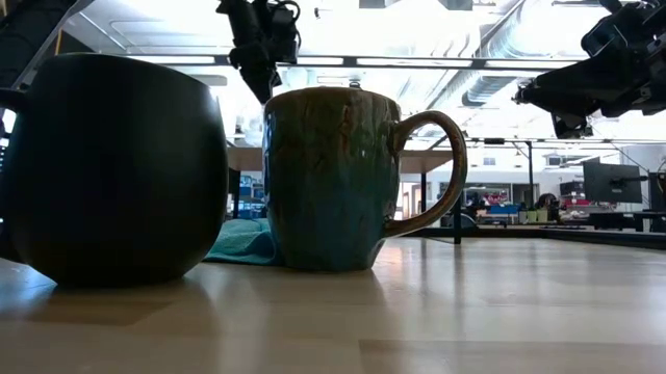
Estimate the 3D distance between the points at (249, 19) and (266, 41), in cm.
4.9
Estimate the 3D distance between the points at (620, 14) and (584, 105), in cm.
10.1
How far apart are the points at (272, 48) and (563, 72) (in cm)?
46.6
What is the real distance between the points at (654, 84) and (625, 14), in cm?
11.0
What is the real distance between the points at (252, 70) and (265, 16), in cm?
13.0
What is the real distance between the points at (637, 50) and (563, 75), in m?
0.08
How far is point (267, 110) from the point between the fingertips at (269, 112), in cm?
0.6
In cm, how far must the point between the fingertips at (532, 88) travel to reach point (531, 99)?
1.5
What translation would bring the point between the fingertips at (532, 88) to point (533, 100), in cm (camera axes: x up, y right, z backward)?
-1.0, 0.8, -1.1
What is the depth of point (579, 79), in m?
0.36
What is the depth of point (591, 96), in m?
0.36
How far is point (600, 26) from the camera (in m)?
0.39
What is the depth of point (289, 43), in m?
0.63
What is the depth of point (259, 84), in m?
0.64
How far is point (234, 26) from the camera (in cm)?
62.9
